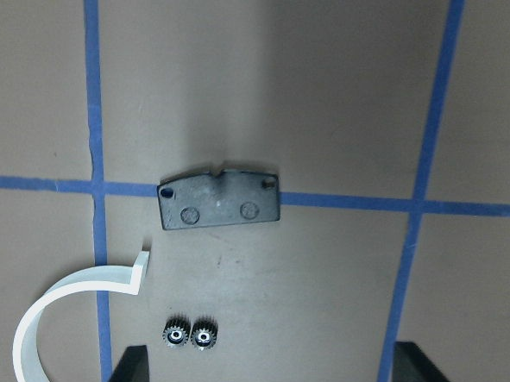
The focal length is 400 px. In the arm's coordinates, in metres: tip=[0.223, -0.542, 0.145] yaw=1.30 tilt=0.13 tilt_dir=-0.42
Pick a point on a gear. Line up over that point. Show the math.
Gear: at (178, 327)
Spot straight below the gripper: (258, 234)
Offset right in the image ≈ -0.065 m
Offset up in the image ≈ -0.076 m
Image right, in the arm's axes = (cos(yaw), sin(yaw)) = (cos(1.30), sin(1.30)) = (0.267, 0.964)
Image up, in the arm's axes = (-sin(yaw), cos(yaw)) = (-0.964, 0.267)
Move = offset right × image right + offset up × image up = -0.065 × (0.267, 0.964) + (-0.076) × (-0.964, 0.267) = (0.056, -0.083) m
New position = tip + move = (0.223, -0.542) + (0.056, -0.083) = (0.279, -0.625) m
Distance to move = √(0.056² + (-0.083)²) = 0.100 m
Lined up before the move (within 0.02 m)? 0.100 ≥ 0.02, so no
